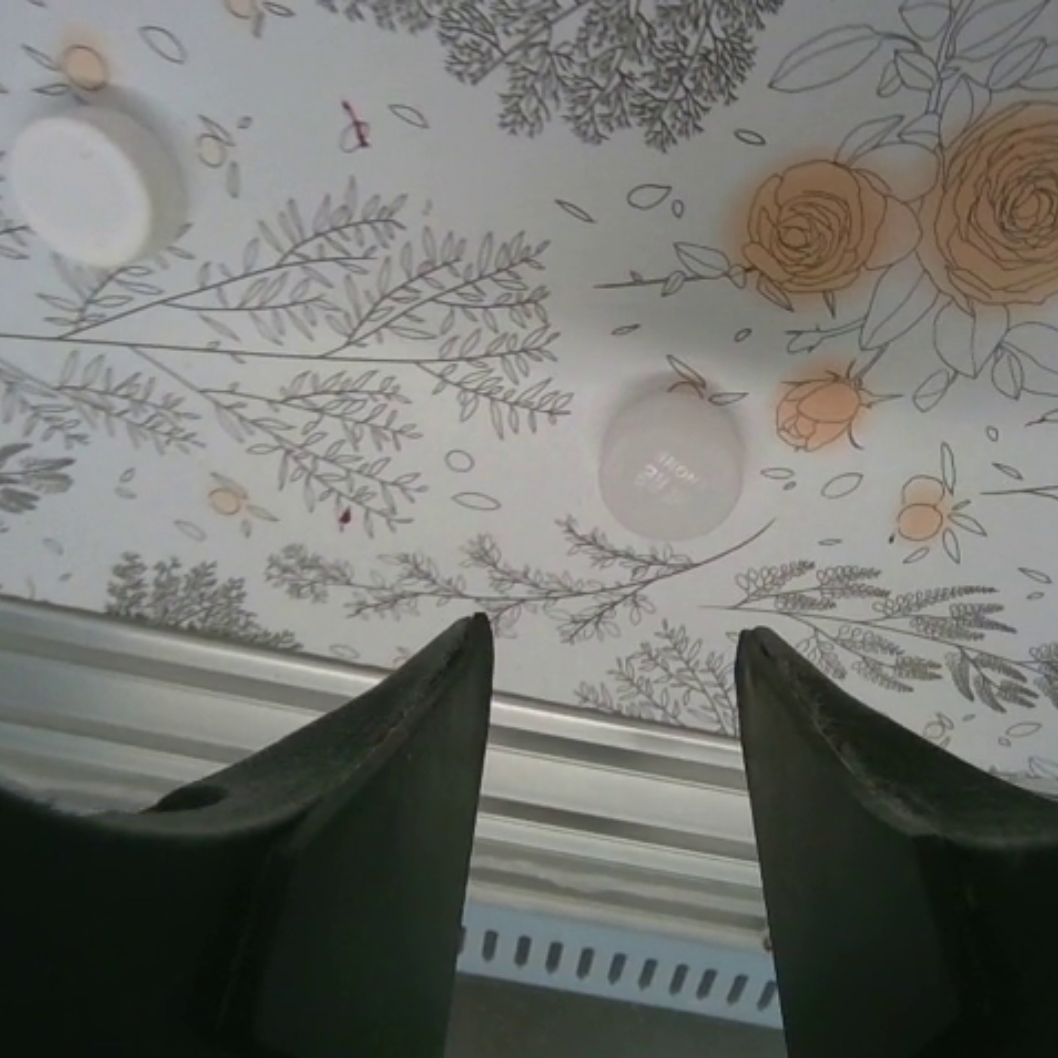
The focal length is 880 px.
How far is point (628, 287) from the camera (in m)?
0.18
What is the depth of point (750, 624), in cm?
22.6
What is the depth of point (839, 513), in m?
0.21
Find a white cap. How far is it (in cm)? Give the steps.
Pixel: (98, 187)
Edge pixels: (21, 211), (173, 161)
Size in pixels = √((173 - 21)² + (211 - 161)²) = 160 px
Real size ≈ 3.1 cm
Distance = focal length · real size / size in pixels = 880 · 3.1 / 160 = 17.1 cm
